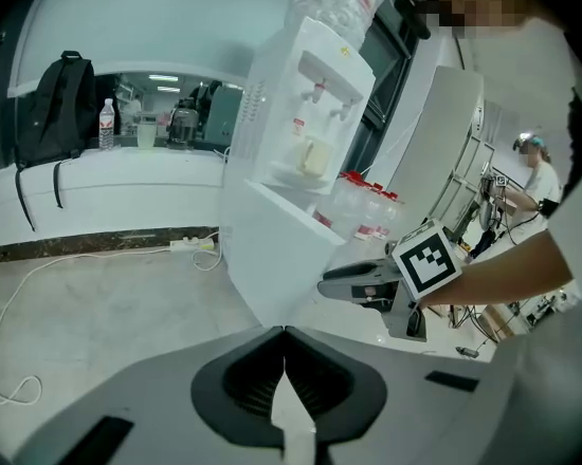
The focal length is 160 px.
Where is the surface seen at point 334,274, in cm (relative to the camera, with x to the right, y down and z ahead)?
(7.9, 7.4, 27.7)

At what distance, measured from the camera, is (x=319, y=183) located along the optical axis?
47.8 cm

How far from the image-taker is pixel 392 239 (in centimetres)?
127.0

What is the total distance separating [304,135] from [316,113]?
7.5 centimetres

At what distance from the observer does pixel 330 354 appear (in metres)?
0.065

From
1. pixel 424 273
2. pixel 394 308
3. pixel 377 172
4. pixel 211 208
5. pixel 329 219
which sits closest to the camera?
pixel 424 273

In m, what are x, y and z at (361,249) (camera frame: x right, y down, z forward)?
(0.511, 0.122, 1.111)

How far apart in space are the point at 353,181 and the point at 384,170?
837 millimetres

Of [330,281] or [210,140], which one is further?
[210,140]

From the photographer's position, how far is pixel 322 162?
1.301 feet

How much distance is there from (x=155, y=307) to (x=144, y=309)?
0.035 meters

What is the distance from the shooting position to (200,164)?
1.736 feet

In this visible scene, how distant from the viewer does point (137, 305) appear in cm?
34.4

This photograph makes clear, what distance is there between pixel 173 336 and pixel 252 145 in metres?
0.571

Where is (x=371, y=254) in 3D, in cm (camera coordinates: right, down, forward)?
(65.1, 16.7, 120.9)

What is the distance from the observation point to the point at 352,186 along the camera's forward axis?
76.5cm

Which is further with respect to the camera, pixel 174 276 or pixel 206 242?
pixel 206 242

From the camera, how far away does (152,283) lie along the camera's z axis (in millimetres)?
432

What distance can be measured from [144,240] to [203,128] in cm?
74.0

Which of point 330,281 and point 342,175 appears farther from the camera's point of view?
point 342,175

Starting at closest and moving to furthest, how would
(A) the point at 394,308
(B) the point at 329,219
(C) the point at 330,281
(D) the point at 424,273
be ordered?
(D) the point at 424,273, (A) the point at 394,308, (C) the point at 330,281, (B) the point at 329,219

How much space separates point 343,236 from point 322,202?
219 millimetres

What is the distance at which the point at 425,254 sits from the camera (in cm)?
14.9
